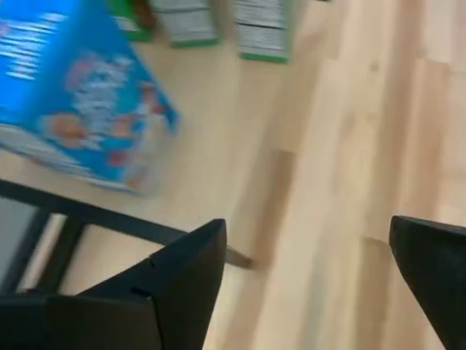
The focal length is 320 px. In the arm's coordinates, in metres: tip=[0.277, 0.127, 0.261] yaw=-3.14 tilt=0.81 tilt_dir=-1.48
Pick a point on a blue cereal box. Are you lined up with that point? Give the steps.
Blue cereal box: at (67, 105)
Spot straight below the gripper: (309, 300)
Gap right in the picture ≈ -0.104 m
Gap up in the picture ≈ 0.057 m
Picture right, in the arm's axes = (cos(yaw), sin(yaw)) = (cos(-3.14), sin(-3.14)) = (-1.000, -0.002)
Picture up, in the arm's axes = (-sin(yaw), cos(yaw)) = (0.002, -1.000)
Move = gap right × picture right + gap up × picture up = -0.104 × (-1.000, -0.002) + 0.057 × (0.002, -1.000) = (0.104, -0.057) m
Target = tip + move = (0.277, 0.127) + (0.104, -0.057) = (0.381, 0.070) m
Length of the move = √(0.104² + (-0.057)²) = 0.119 m
Lined up (within 0.02 m)? 0.119 ≥ 0.02, so no
